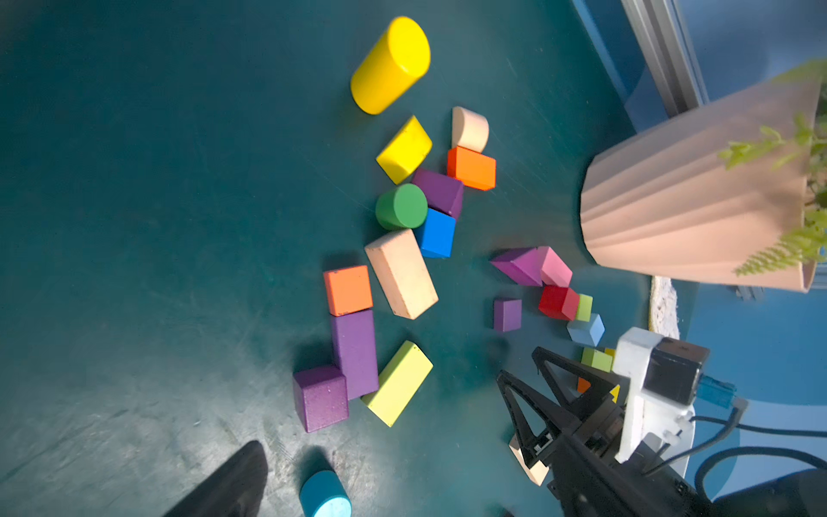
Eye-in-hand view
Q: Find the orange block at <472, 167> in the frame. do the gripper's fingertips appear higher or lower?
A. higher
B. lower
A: B.
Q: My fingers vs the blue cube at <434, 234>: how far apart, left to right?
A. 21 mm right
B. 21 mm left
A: A.
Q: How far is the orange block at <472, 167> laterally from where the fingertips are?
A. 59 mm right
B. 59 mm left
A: A.
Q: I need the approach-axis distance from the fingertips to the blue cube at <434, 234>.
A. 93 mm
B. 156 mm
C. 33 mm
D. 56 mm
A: B.
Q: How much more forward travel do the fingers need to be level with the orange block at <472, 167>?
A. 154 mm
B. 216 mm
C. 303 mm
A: B.
